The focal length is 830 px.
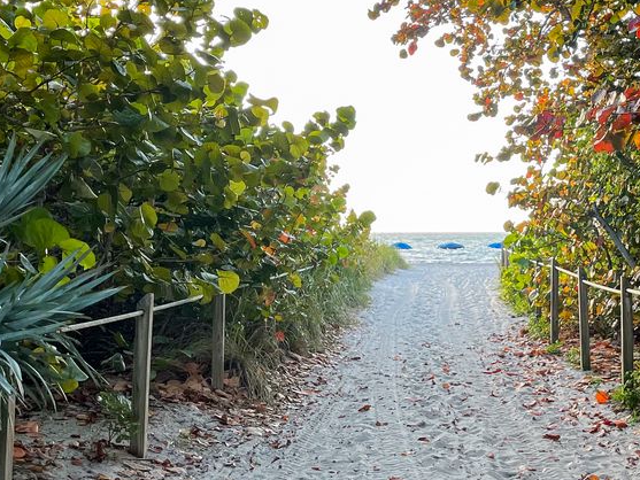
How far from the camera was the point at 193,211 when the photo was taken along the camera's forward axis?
758 centimetres

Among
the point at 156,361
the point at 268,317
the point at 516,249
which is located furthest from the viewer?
the point at 516,249

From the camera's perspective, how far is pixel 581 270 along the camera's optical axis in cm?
980

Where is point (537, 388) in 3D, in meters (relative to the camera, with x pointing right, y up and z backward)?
(2.27, -1.56, -8.44)

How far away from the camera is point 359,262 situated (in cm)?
1761

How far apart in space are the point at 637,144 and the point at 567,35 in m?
3.15

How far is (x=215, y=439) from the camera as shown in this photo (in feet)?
21.9

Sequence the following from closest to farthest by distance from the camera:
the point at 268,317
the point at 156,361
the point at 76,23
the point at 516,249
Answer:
the point at 76,23
the point at 156,361
the point at 268,317
the point at 516,249

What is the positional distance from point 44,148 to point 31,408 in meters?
2.15

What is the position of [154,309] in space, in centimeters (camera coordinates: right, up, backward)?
(-125, -53, -660)

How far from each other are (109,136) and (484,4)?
390 centimetres

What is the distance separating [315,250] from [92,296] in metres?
7.69

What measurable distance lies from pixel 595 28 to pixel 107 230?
13.7ft

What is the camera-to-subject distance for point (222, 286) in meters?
5.73

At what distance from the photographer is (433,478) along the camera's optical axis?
5660 millimetres

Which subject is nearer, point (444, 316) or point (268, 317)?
point (268, 317)

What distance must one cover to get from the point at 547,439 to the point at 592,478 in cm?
106

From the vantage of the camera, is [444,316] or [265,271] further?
[444,316]

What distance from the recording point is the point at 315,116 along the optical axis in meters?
6.53

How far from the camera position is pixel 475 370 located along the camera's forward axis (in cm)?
976

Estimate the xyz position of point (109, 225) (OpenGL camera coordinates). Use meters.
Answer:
(-1.20, 0.09, -5.00)

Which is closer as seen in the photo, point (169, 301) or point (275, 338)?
point (169, 301)

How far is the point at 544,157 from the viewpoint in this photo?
11.1m
